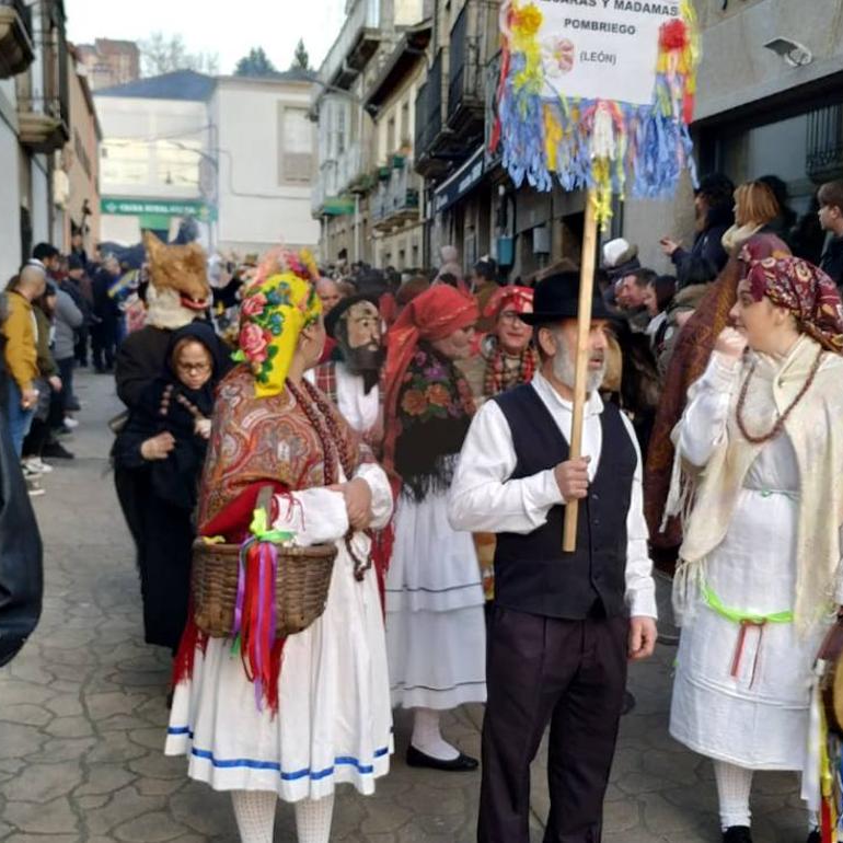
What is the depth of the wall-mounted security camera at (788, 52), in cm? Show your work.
Edges: (773, 38), (809, 64)
Actual size ≈ 29.9 cm
Apparent size = √((809 − 773)² + (64 − 38)²) = 44 px
Focal length ≈ 1140 px
Depth = focal length × actual size ÷ apparent size = 1140 × 29.9 ÷ 44 = 774.7 cm
